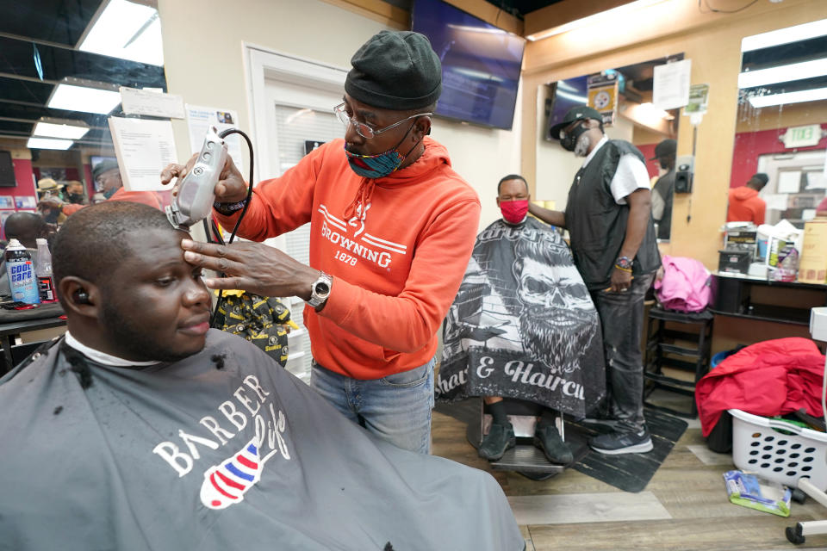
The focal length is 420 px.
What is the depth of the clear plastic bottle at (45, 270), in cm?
165.9
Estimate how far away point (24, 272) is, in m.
1.570
